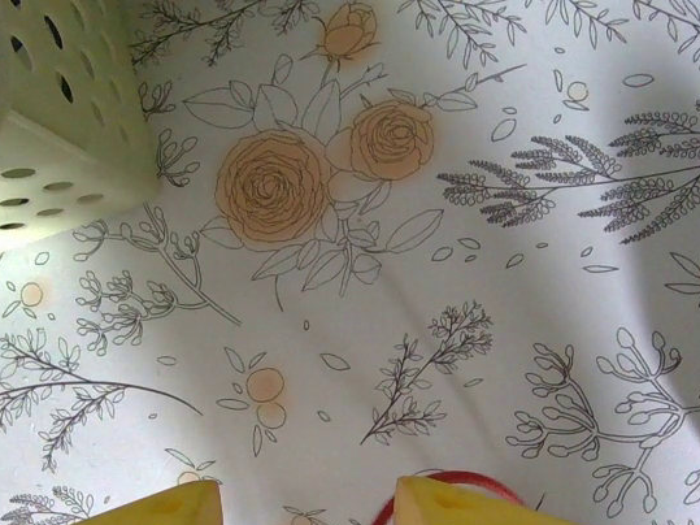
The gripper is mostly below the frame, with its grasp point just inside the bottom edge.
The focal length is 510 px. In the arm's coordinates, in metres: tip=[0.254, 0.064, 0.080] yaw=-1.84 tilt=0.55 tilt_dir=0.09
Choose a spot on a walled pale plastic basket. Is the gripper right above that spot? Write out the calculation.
Walled pale plastic basket: pixel (48, 152)
Going straight down, the gripper lands at: (352, 440)
Gap right in the image ≈ -0.061 m
Gap up in the image ≈ 0.074 m
Image right, in the arm's axes = (cos(yaw), sin(yaw)) = (cos(-1.84), sin(-1.84)) = (-0.266, -0.964)
Image up, in the arm's axes = (-sin(yaw), cos(yaw)) = (0.964, -0.266)
Move = gap right × image right + gap up × image up = -0.061 × (-0.266, -0.964) + 0.074 × (0.964, -0.266) = (0.088, 0.039) m
New position = tip + move = (0.254, 0.064) + (0.088, 0.039) = (0.342, 0.103) m
Length of the move = √(0.088² + 0.039²) = 0.096 m
Lined up (within 0.02 m)? 0.096 ≥ 0.02, so no
